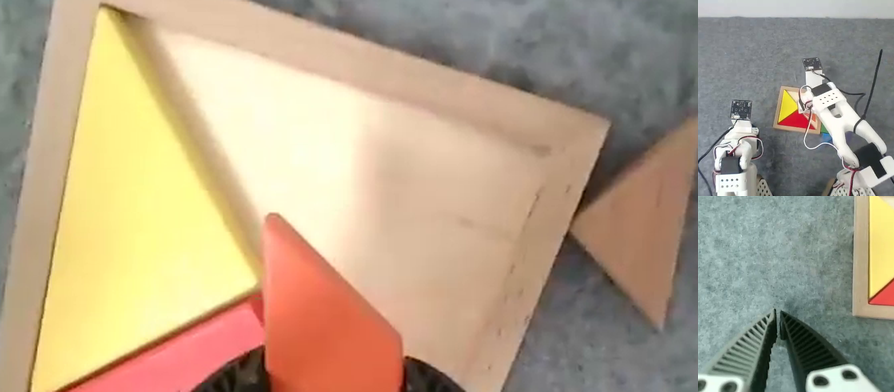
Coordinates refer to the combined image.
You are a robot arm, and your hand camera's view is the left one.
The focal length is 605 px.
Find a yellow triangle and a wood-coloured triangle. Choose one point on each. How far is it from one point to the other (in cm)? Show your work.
Yellow triangle: at (126, 223), depth ≈ 14.7 cm
Wood-coloured triangle: at (640, 216), depth ≈ 13.2 cm
Gap across the image ≈ 11.7 cm
Depth gap = 14.7 - 13.2 = 1.5 cm
Straight-line distance = sqrt(gap across the image^2 + depth gap^2) = sqrt(11.7^2 + 1.5^2) = 11.8 cm
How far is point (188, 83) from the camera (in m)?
0.143
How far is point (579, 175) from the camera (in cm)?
13.2
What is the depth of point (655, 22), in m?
0.131
